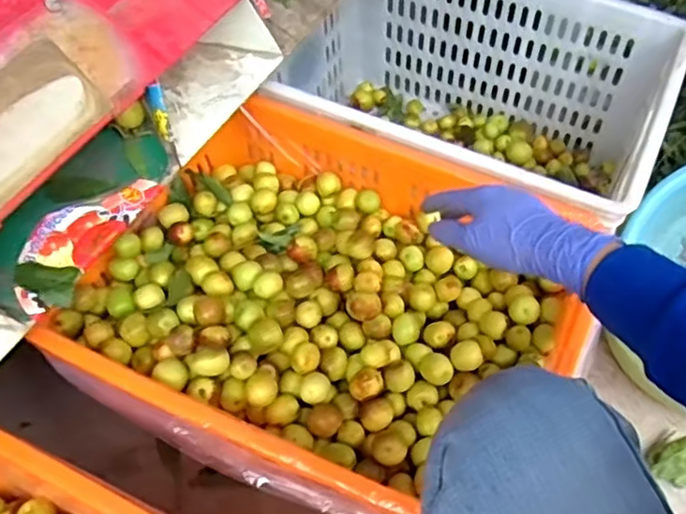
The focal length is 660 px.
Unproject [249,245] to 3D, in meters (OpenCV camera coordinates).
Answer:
(-0.105, -0.012, 0.769)

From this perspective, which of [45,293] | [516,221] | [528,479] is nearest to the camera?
[528,479]

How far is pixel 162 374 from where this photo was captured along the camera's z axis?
0.629 meters

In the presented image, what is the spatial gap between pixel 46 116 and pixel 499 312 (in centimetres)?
46.5

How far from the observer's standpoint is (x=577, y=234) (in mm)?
412

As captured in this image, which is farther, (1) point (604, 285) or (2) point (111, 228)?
(2) point (111, 228)

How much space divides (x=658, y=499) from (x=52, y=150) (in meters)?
0.503

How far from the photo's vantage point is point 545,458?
1.036ft

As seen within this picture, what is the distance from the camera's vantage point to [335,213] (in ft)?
2.626

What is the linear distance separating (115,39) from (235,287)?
262 millimetres

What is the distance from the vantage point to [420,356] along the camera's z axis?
2.190ft

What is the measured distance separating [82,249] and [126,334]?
0.111 meters

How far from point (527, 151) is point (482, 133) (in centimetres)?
8.5

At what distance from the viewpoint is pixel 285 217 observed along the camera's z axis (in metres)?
0.802

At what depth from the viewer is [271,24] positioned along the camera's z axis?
2.589ft

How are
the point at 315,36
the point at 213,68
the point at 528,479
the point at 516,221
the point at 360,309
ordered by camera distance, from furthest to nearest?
the point at 315,36
the point at 213,68
the point at 360,309
the point at 516,221
the point at 528,479

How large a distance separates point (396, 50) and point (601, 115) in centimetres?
35.1

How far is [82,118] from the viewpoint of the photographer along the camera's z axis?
569 mm

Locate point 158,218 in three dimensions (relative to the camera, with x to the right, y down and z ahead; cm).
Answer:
(-21.5, -4.4, 80.1)

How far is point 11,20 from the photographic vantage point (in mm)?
557

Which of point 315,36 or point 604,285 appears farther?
point 315,36

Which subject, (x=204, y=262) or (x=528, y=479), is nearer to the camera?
(x=528, y=479)

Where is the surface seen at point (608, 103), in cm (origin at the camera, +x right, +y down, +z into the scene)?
(40.9, -23.6, 98.9)
